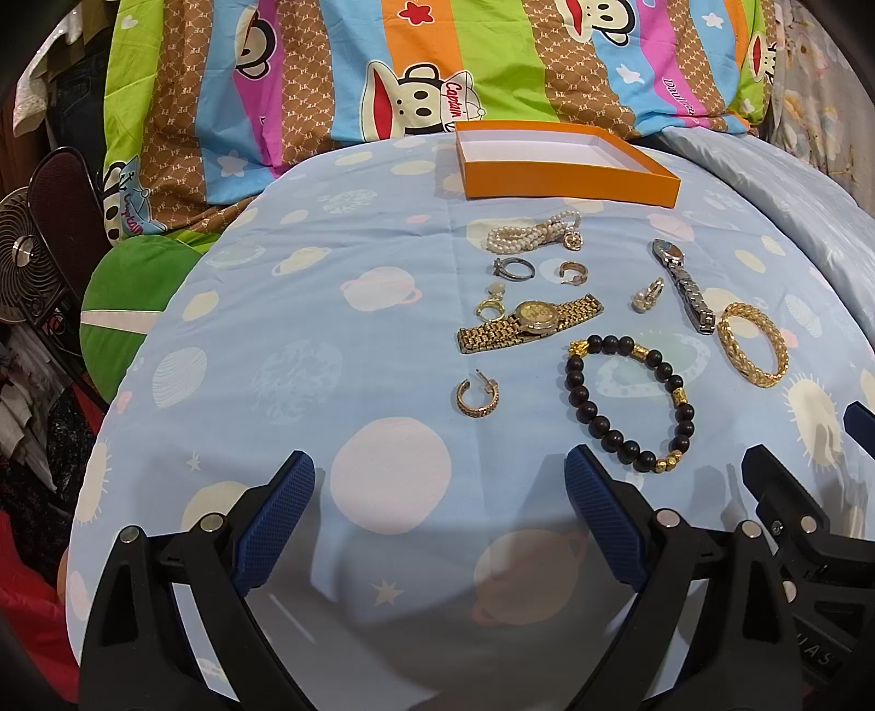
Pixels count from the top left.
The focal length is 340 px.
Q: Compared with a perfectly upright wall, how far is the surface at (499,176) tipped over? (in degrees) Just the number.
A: 1
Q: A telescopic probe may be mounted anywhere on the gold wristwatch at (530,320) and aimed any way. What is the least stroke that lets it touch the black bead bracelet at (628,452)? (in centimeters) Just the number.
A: 1.1
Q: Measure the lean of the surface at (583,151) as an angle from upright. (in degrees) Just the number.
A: 87
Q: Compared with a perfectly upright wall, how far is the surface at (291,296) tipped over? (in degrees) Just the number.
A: 90
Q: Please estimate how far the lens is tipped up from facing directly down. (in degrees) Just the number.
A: 40
